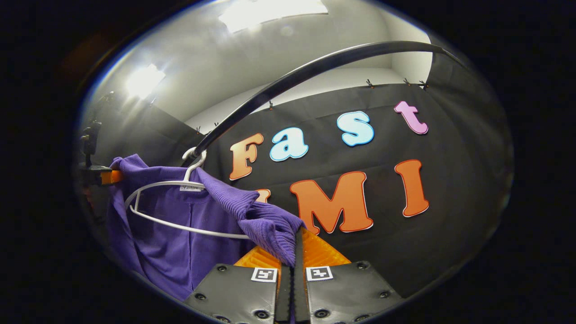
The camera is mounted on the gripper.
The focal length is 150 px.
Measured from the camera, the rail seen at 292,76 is 120 mm away.
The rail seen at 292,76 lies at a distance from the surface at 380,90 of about 1055 mm.
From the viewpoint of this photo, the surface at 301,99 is 990 mm away.
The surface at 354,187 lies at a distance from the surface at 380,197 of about 137 mm.
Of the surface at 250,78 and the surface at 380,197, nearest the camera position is the surface at 380,197.
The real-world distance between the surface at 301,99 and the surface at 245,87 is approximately 1431 mm.
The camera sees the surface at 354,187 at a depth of 626 mm.
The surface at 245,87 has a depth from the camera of 1884 mm.
